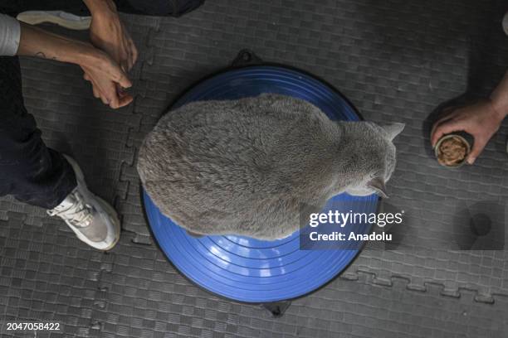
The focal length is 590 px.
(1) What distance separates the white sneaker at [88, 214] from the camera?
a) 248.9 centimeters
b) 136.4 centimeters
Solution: b
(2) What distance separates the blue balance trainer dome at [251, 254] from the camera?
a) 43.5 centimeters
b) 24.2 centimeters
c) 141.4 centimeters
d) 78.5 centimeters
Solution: c
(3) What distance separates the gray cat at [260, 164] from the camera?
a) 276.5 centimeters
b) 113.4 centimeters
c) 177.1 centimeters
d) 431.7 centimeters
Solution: b
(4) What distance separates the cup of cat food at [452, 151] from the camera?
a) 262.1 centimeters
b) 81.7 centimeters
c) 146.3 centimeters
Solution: c
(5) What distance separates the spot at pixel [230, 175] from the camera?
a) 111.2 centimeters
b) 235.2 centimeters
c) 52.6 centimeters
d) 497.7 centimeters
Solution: a
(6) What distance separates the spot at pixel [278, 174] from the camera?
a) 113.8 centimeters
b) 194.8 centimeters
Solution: a
